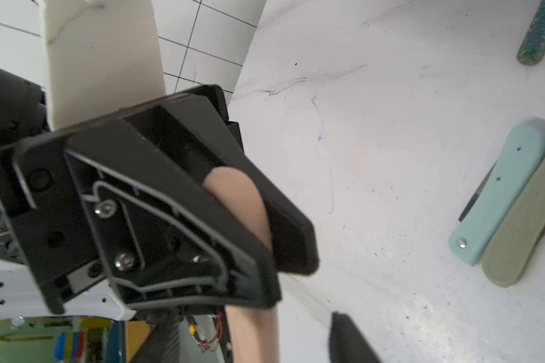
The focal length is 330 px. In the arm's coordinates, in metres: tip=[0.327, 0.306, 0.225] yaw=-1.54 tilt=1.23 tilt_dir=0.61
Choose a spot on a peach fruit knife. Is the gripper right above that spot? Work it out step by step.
Peach fruit knife: at (252, 355)
Going straight down, the gripper lands at: (265, 333)
Gap right in the picture ≈ -0.013 m
Gap up in the picture ≈ -0.007 m
Picture right, in the arm's axes = (cos(yaw), sin(yaw)) = (cos(-1.54), sin(-1.54)) = (0.031, -1.000)
Picture up, in the arm's axes = (-sin(yaw), cos(yaw)) = (1.000, 0.031)
Move = gap right × picture right + gap up × picture up = -0.013 × (0.031, -1.000) + (-0.007) × (1.000, 0.031) = (-0.007, 0.013) m
Goal = tip + move = (0.327, 0.306) + (-0.007, 0.013) = (0.320, 0.319) m
Distance to move = √((-0.007)² + 0.013²) = 0.015 m
Lined up (within 0.02 m)? 0.015 < 0.02, so yes
